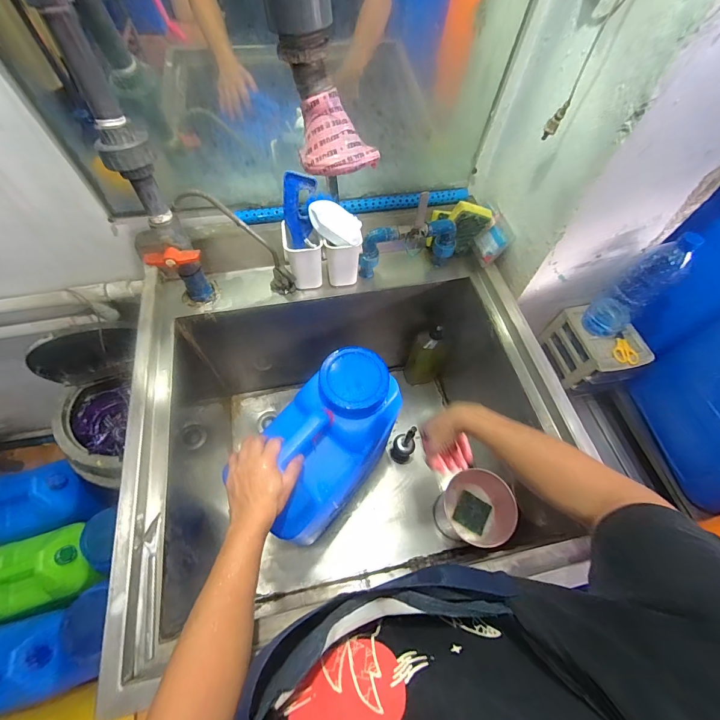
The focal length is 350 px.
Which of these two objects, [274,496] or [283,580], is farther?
[283,580]

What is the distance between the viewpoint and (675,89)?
0.418 metres

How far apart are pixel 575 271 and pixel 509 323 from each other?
173 millimetres

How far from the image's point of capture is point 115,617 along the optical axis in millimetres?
436

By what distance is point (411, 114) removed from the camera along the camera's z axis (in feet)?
2.075

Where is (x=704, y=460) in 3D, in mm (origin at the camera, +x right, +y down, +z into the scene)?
(738, 216, 751)

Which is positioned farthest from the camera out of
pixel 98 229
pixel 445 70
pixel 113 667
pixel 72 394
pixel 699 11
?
pixel 445 70

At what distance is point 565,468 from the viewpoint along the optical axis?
16.67 inches

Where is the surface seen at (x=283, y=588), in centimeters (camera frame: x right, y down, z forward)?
(-18.1, 54.0, 82.8)

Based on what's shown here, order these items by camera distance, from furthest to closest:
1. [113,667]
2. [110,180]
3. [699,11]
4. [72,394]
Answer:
1. [72,394]
2. [110,180]
3. [113,667]
4. [699,11]

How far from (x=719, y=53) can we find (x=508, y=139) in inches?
12.36

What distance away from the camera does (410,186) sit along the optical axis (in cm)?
75.4

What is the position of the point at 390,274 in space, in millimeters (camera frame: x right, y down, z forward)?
(68, -191, 780)

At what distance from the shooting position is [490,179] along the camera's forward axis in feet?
2.438

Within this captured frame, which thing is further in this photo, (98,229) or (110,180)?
(98,229)

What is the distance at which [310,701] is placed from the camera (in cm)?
23.9

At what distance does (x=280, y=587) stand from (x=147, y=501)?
46.6 centimetres

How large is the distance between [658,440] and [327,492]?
0.810 m

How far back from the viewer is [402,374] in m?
1.103

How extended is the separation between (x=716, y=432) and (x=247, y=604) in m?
0.928

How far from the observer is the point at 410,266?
0.796 metres

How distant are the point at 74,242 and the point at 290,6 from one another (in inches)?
29.96

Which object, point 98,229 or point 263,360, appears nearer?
point 98,229
